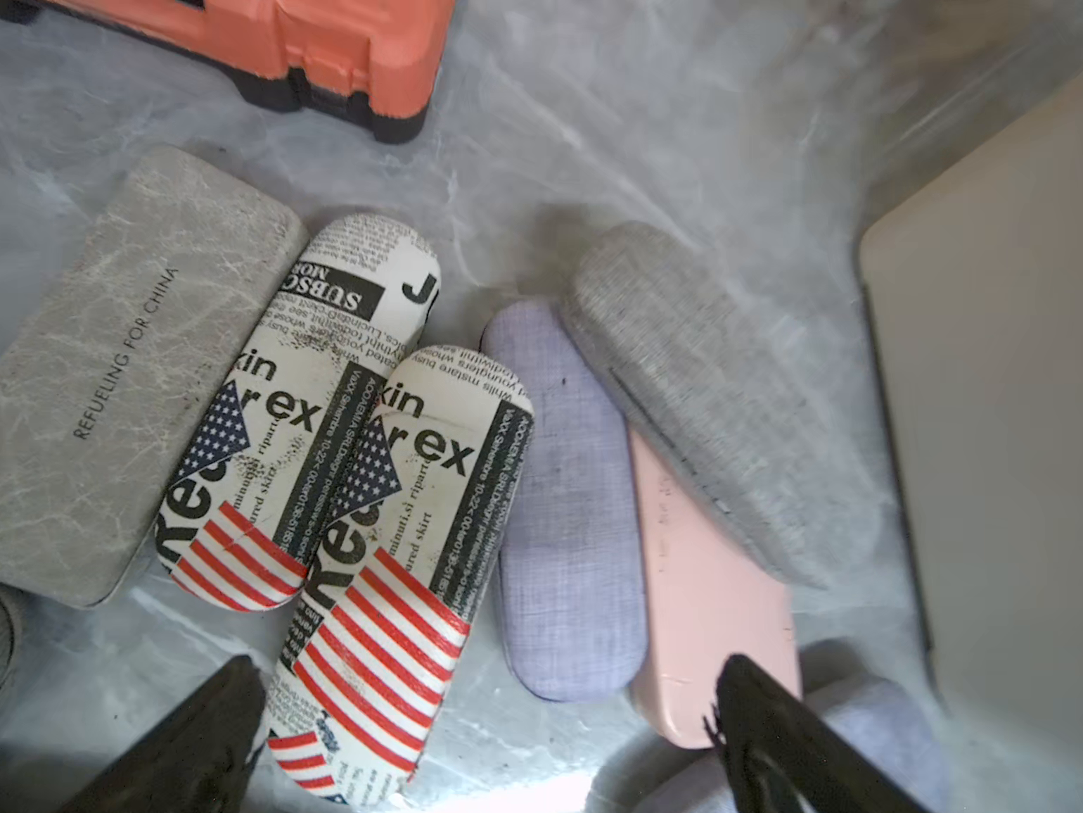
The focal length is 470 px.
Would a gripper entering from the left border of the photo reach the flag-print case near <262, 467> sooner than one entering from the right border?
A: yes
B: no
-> A
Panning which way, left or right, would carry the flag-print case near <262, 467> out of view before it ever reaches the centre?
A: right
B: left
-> A
